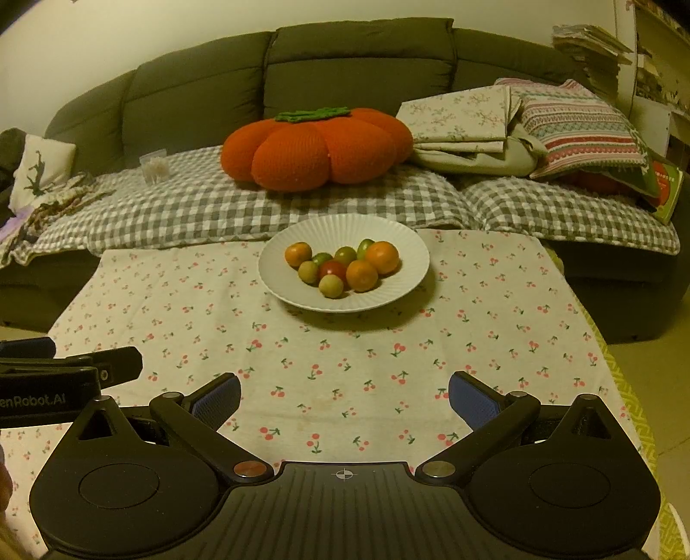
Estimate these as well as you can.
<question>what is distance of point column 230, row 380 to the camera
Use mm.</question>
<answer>approx. 113 millimeters</answer>
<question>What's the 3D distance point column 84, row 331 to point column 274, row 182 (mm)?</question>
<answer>approx. 372 millimeters</answer>
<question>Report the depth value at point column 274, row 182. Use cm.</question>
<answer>approx. 46.7 centimeters</answer>
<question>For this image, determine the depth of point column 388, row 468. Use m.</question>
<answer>approx. 0.058 meters</answer>
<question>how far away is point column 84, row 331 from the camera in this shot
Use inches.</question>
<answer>approx. 14.0 inches</answer>
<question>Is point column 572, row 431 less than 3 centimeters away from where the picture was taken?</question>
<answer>no</answer>
